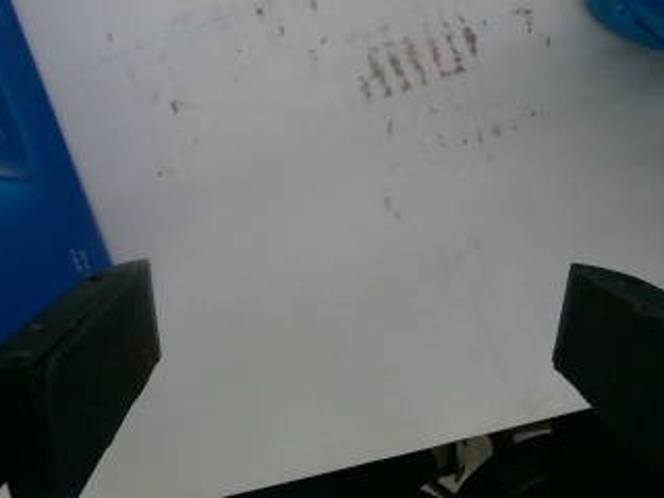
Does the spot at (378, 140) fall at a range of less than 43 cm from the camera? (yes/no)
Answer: yes
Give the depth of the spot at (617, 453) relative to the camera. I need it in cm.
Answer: 47 cm
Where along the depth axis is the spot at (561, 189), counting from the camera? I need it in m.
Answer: 0.28 m
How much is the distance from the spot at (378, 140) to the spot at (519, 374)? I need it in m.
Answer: 0.17 m
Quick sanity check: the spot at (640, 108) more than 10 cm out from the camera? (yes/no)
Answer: yes
